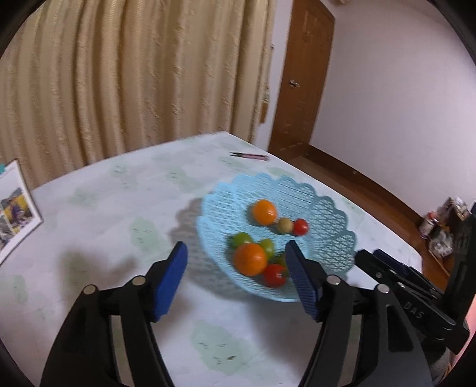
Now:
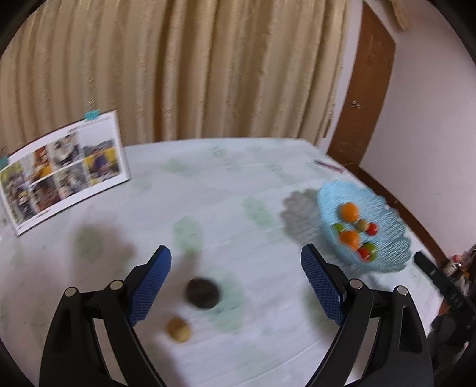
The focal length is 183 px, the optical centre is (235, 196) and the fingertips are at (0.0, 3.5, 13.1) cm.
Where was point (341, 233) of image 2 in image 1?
[238, 248]
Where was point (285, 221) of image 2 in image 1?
[174, 241]
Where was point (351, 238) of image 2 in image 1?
[250, 256]
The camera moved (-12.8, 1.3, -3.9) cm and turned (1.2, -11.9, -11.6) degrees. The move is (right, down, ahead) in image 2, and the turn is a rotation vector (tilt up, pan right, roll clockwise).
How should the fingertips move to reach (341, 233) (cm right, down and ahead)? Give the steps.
In image 1: (238, 248)
Lens distortion: too large to triangulate
Estimated depth ≈ 23.7 cm
Right of the camera ≈ 15.8 cm
Down from the camera ≈ 5.5 cm
Offset = (right, down, depth) − fingertips = (15.8, 5.5, 23.7) − (0.0, 3.5, 13.1) = (15.8, 2.0, 10.6) cm
Would closing now pinch that exact spot? no
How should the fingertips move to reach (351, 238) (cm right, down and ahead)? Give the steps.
In image 1: (250, 256)
Lens distortion: too large to triangulate
Estimated depth ≈ 22.3 cm
Right of the camera ≈ 16.8 cm
Down from the camera ≈ 6.2 cm
Offset = (right, down, depth) − fingertips = (16.8, 6.2, 22.3) − (0.0, 3.5, 13.1) = (16.8, 2.7, 9.2) cm
Would closing now pinch that exact spot? no
